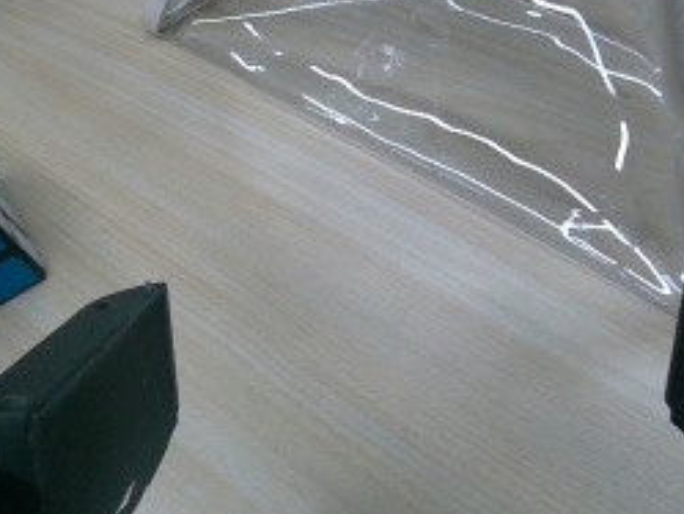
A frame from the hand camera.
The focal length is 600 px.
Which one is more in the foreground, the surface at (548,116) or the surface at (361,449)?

Pretty sure it's the surface at (361,449).

